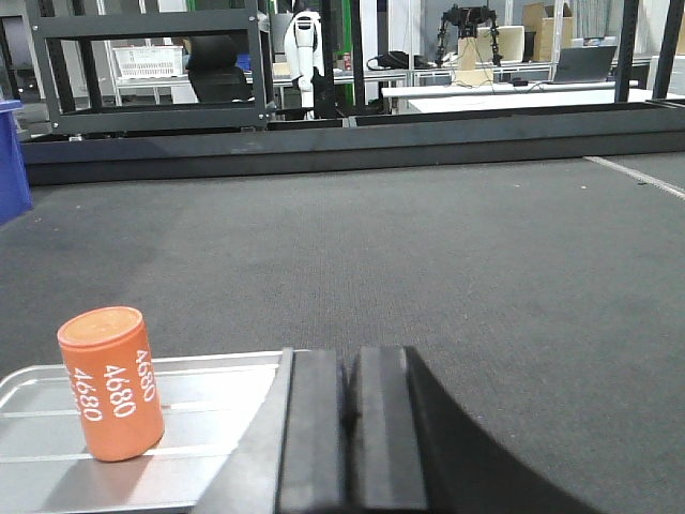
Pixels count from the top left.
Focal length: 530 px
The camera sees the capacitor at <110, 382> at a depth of 11.7 inches.
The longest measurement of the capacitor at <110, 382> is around 3.6 inches.
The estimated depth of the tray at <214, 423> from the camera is 13.5 inches.
